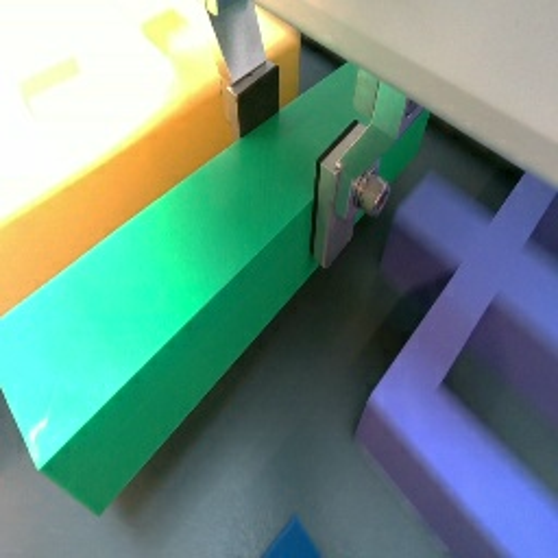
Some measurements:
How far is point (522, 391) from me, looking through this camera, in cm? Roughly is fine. 14
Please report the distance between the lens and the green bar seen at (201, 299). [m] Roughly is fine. 0.11
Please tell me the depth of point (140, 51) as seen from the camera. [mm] 181
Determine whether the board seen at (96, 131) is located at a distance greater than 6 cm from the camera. Yes.
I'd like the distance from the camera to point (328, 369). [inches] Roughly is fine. 6
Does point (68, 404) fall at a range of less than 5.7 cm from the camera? No.
